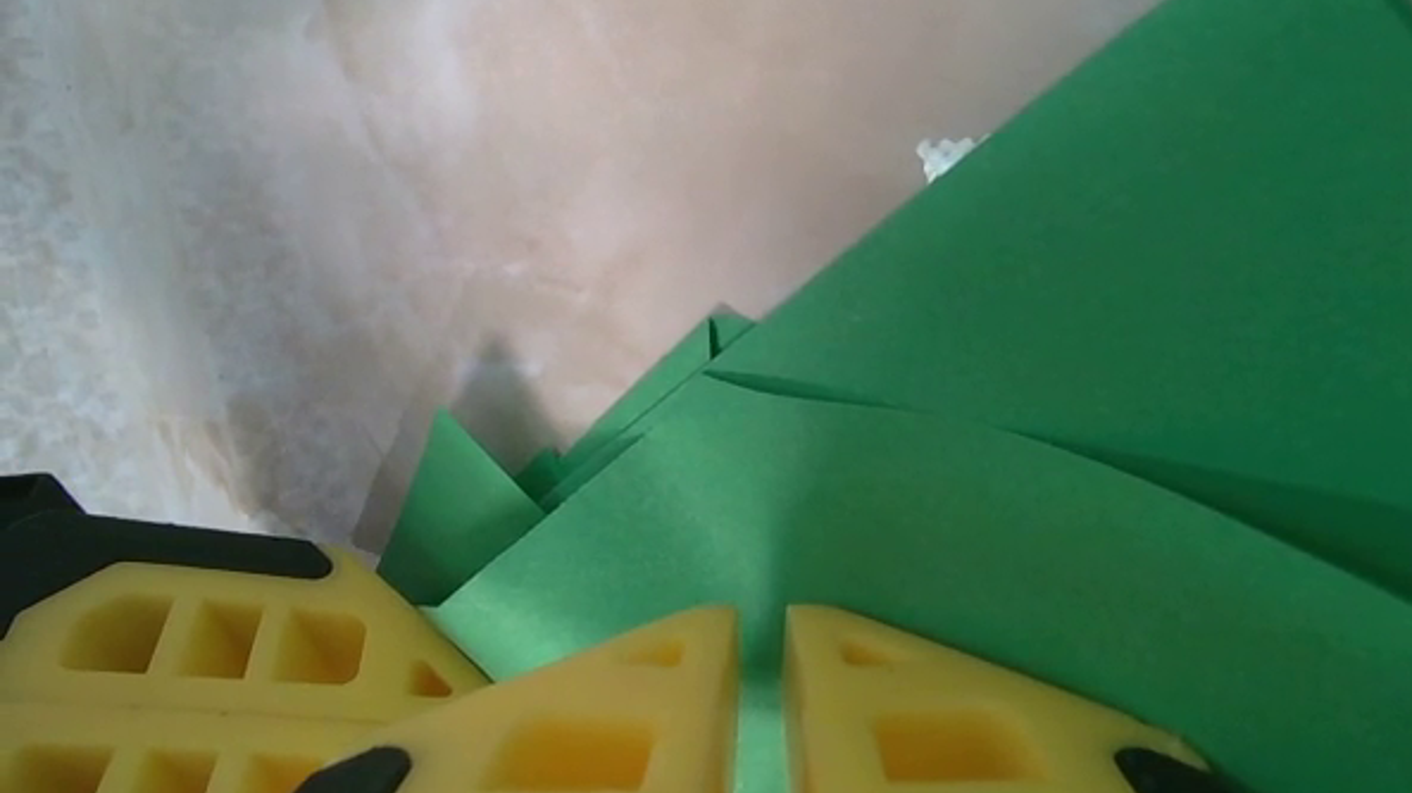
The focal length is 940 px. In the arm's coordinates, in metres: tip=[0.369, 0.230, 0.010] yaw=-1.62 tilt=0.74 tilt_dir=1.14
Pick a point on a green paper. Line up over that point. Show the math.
Green paper: pixel (463, 510)
Where the gripper would land: (769, 649)
Error right in the picture ≈ -0.053 m
Error up in the picture ≈ -0.001 m
Picture right, in the arm's axes = (cos(yaw), sin(yaw)) = (cos(-1.62), sin(-1.62)) = (-0.049, -0.999)
Picture up, in the arm's axes = (-sin(yaw), cos(yaw)) = (0.999, -0.049)
Move = error right × picture right + error up × picture up = -0.053 × (-0.049, -0.999) + (-0.001) × (0.999, -0.049) = (0.002, 0.053) m
Goal = tip + move = (0.369, 0.230) + (0.002, 0.053) = (0.371, 0.283) m
Distance to move = √(0.002² + 0.053²) = 0.053 m
Already lined up (within 0.02 m)? 0.053 ≥ 0.02, so no
